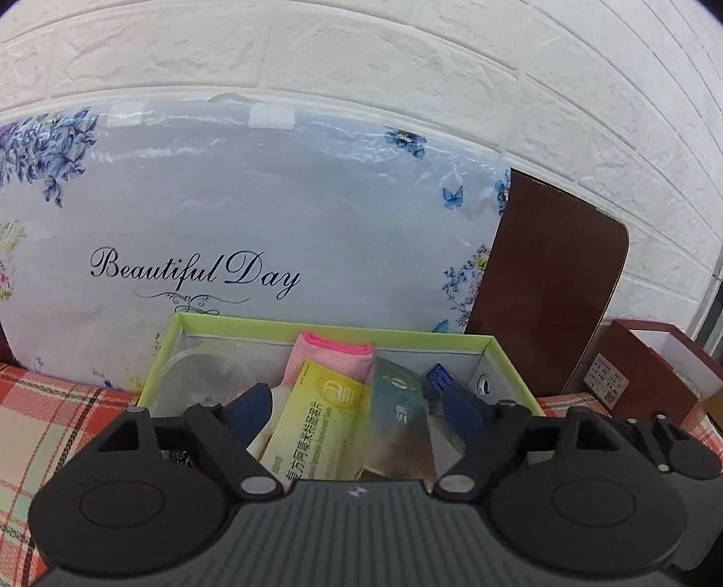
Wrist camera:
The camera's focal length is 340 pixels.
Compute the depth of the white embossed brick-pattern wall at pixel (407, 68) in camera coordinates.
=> Somewhere near 0.200 m.
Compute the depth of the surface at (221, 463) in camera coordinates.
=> Somewhere near 0.066 m.
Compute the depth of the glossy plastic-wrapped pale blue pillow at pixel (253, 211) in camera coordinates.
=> Somewhere near 0.213 m.
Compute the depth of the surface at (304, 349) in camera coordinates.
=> Somewhere near 0.254 m.
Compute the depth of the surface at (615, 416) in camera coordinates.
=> Somewhere near 0.335 m.
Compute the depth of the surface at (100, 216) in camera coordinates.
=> Somewhere near 0.186 m.
